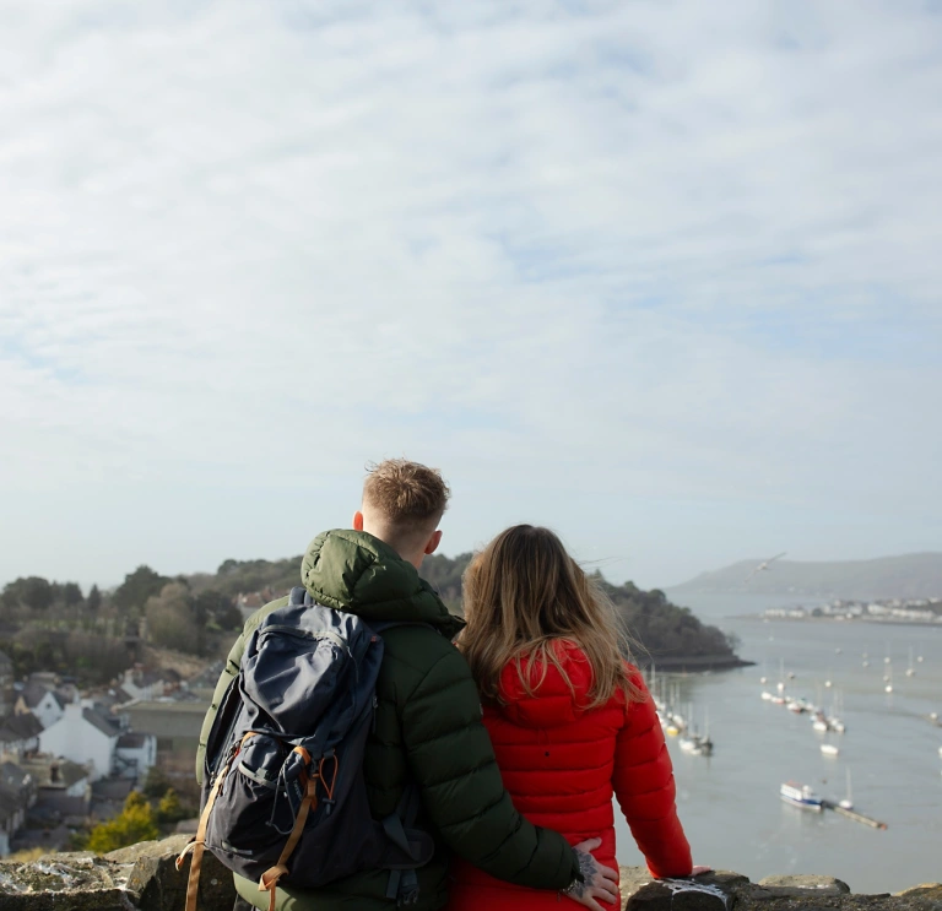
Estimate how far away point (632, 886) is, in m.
2.240
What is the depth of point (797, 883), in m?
2.210
